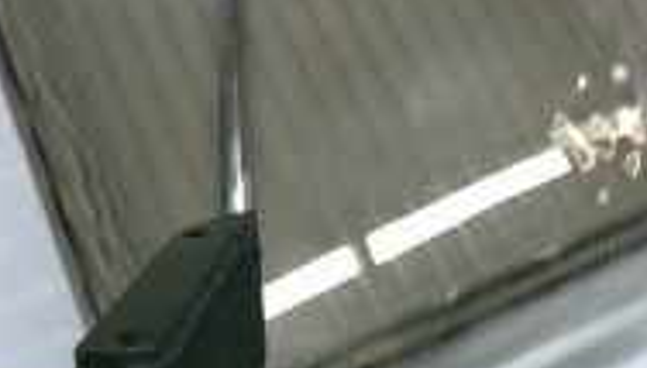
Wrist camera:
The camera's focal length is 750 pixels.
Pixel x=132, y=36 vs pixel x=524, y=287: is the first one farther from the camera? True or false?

True.

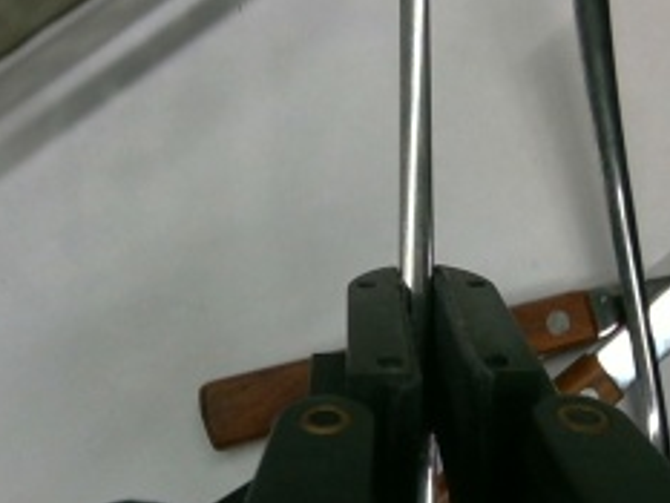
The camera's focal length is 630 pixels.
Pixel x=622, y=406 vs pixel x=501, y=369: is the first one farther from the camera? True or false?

True.

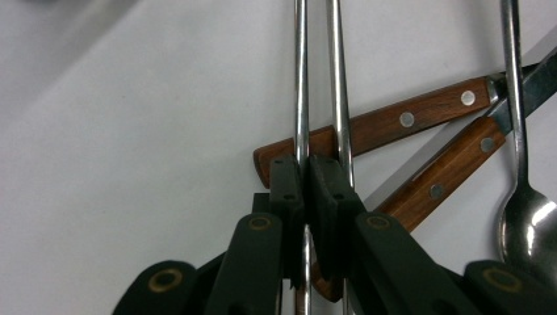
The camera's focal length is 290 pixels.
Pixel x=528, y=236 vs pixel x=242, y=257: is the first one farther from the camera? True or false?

True.

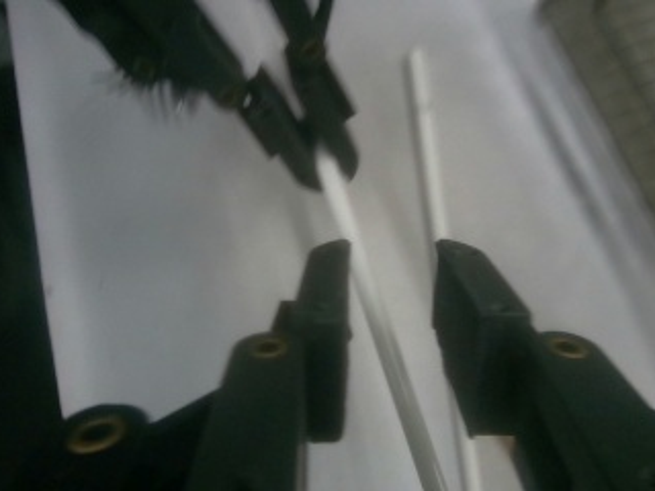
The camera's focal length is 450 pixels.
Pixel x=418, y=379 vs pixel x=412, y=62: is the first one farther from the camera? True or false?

False.

